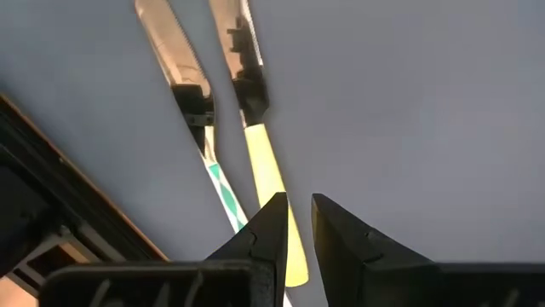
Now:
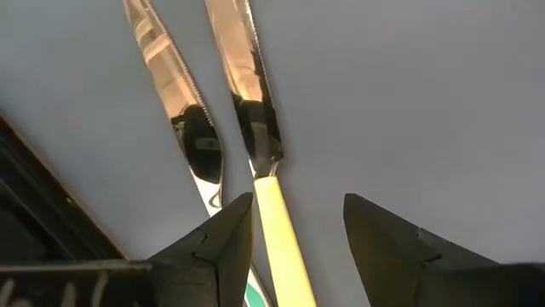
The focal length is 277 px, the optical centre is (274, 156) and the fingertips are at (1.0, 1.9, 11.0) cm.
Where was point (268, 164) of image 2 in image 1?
[257, 114]
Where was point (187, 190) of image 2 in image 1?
[183, 146]
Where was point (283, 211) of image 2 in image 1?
[272, 155]
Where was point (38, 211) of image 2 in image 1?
[35, 173]
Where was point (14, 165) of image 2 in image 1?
[6, 128]
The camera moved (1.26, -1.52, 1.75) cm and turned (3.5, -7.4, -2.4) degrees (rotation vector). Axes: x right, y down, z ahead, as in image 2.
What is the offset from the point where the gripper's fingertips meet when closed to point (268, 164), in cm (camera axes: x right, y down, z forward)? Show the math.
In image 1: (257, 114)
Lens distortion: small
With the camera's turn undone = (257, 114) rotated by (-3.5, 7.4, 2.4) degrees = (294, 131)
Shift in y = 131 - 164 = -33 px
Pixels from centre = 131 - 156 = -25 px
Depth = (focal length × move down - pixels from centre × move ahead) / shift = (277 × (-1.52) - (-25) × 1.75) / (-33) = (-421.04 - (-43.75)) / (-33) = -377.29 / (-33) = 11.4 cm
Right of the camera = (x - centre x) × depth / focal length = (268 - 274) × 11.4 / 277 = -0.2 cm
Down from the camera = (y - centre y) × depth / focal length = (164 - 156) × 11.4 / 277 = 0.3 cm
Offset = (right, down, depth) - fingertips = (-0.2, 0.3, 11.4) - (1.0, 1.9, 11.0) = (-1.2, -1.6, 0.4) cm
Would the fingertips close on that exact spot? maybe
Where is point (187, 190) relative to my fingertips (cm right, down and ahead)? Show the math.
In image 1: (183, 146)
Lens distortion: small
With the camera's turn undone = (183, 146) rotated by (-3.5, 7.4, 2.4) degrees = (221, 160)
Shift in x = 221 - 187 = 34 px
Pixels from centre = 221 - 274 = -53 px
Depth = (focal length × move right - pixels from centre × move ahead) / shift = (277 × 1.26 - (-53) × 1.75) / 34 = (349.02 - (-92.75)) / 34 = 441.77 / 34 = 13.0 cm
Right of the camera = (x - centre x) × depth / focal length = (187 - 274) × 13.0 / 277 = -4.1 cm
Down from the camera = (y - centre y) × depth / focal length = (190 - 156) × 13.0 / 277 = 1.6 cm
Offset = (right, down, depth) - fingertips = (-4.1, 1.6, 13.0) - (1.0, 1.9, 11.0) = (-5.1, -0.3, 2.0) cm
Would the fingertips close on that exact spot? no
